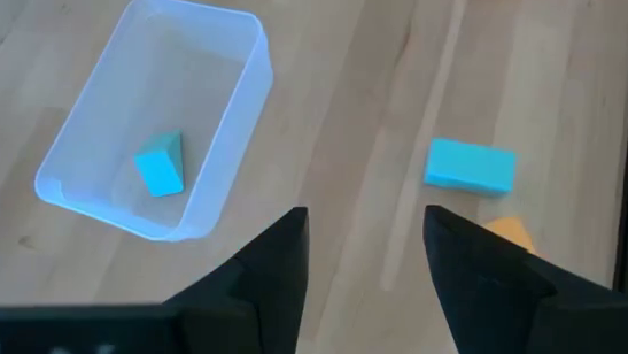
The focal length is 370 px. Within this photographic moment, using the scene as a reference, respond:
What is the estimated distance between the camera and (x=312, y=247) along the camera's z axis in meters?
0.306

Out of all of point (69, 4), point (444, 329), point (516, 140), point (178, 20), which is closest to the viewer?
point (444, 329)

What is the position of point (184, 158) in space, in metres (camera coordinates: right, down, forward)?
(-0.119, -0.018, 0.347)

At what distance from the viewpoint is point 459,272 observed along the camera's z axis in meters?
0.083

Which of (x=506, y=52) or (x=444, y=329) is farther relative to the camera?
(x=506, y=52)

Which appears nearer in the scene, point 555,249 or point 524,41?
point 555,249

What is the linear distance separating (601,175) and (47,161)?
1.411 ft

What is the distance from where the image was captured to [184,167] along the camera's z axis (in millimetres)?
345

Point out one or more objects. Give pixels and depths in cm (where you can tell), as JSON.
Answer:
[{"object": "orange block", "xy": [509, 232]}, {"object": "mint block", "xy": [471, 167], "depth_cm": 27.5}]

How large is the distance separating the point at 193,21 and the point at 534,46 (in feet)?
1.006

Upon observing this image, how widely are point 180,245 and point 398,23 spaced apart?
0.938 feet

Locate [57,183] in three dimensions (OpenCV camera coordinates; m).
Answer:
(-0.201, 0.005, 0.298)

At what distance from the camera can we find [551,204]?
11.19 inches

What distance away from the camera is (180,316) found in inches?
1.48

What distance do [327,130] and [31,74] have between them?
1.082 feet

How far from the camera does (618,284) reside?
0.843 ft

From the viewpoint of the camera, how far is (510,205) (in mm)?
289

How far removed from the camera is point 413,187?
30.6 cm
